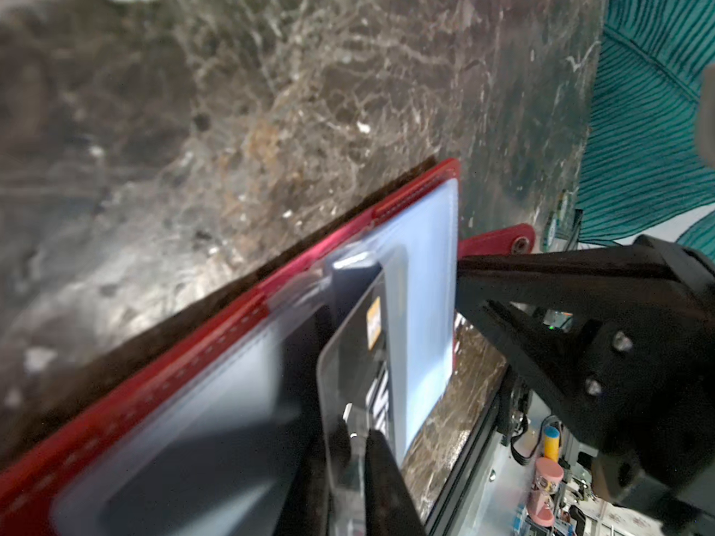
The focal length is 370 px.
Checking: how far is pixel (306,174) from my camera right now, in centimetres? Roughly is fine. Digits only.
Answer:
9
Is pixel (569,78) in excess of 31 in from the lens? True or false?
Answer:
false
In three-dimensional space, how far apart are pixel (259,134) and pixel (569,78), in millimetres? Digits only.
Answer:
353
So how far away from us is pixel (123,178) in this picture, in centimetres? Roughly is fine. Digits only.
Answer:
6
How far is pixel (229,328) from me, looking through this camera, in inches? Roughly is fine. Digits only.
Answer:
3
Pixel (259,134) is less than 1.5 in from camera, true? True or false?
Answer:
false
